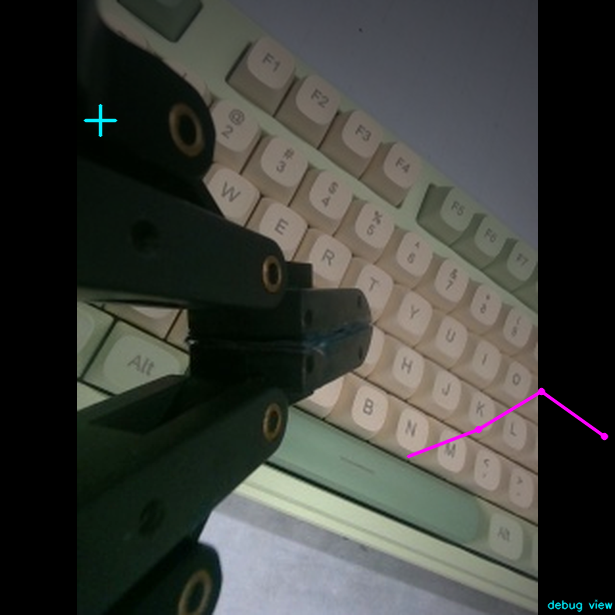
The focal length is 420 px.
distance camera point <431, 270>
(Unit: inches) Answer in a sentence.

Its depth is about 6.1 inches.

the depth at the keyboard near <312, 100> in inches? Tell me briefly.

Somewhere near 5.4 inches.

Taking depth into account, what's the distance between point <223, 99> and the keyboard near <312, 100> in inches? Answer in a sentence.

I get 1.2 inches.

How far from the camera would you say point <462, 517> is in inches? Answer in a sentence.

It's about 5.8 inches away.

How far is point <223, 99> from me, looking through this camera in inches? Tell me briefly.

5.0 inches from the camera.

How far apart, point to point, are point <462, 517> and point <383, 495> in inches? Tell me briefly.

Approximately 1.4 inches.

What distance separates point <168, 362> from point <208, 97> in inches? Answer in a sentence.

I'd say 3.2 inches.

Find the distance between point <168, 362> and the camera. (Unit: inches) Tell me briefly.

Maybe 4.4 inches.

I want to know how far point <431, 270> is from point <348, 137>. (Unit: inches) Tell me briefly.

Looks like 2.2 inches.

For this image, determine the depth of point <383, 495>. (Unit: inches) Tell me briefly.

Roughly 5.3 inches.

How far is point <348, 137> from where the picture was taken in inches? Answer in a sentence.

Its depth is about 5.6 inches.

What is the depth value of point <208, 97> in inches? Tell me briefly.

5.0 inches or so.

